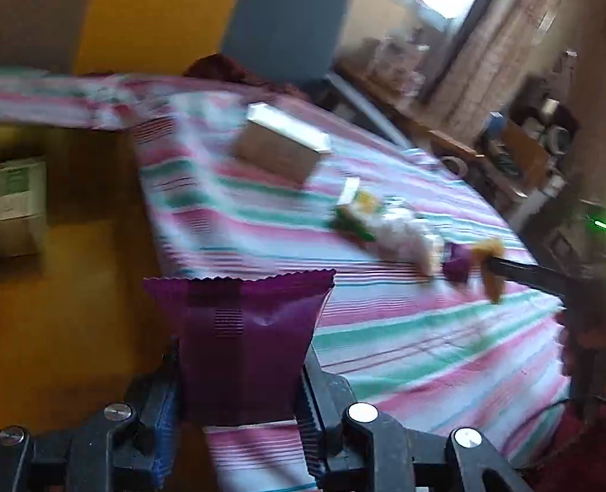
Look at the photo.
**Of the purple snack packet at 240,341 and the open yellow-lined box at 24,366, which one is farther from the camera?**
open yellow-lined box

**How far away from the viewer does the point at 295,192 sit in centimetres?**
39.8

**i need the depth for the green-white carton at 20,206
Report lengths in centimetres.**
16.0

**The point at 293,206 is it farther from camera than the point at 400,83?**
No.

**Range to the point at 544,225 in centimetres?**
240.8

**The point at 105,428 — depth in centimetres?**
6.3

